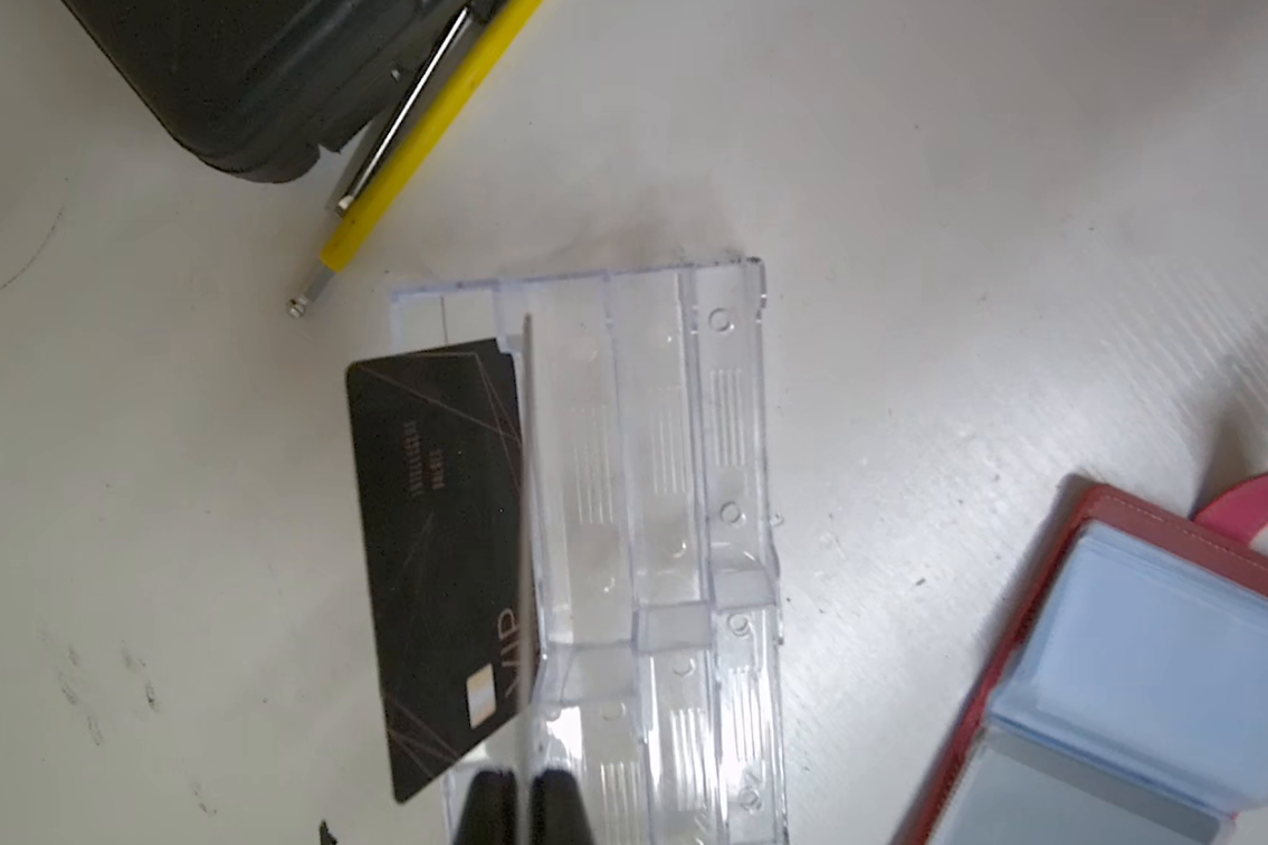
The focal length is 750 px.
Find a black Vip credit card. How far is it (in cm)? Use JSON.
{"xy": [435, 406], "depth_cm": 16.3}
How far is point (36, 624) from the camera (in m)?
0.266
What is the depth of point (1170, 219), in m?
0.243
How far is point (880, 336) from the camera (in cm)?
24.9
